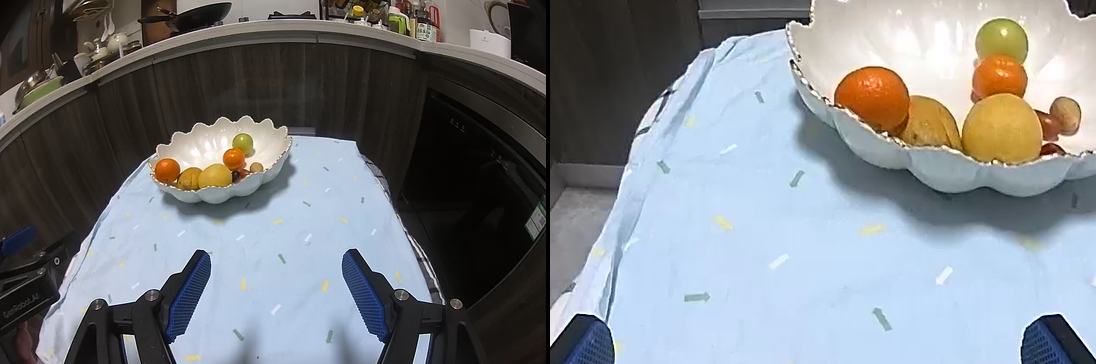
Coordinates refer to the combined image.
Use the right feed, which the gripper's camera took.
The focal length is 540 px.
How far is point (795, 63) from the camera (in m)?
0.353
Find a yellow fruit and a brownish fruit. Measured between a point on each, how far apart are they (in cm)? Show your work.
Yellow fruit: at (1001, 126), depth ≈ 32.2 cm
Brownish fruit: at (930, 121), depth ≈ 34.2 cm
Difference across the image ≈ 4.2 cm
Depth difference = 34.2 - 32.2 = 2.0 cm
Distance = √(difference across the image² + depth difference²) = √(4.2² + 2.0²) = 4.7 cm
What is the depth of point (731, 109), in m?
0.434
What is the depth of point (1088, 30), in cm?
42.6
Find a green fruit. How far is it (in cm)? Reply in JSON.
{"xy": [1001, 38], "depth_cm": 43.0}
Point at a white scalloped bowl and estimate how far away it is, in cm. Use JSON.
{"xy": [912, 30], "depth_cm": 48.4}
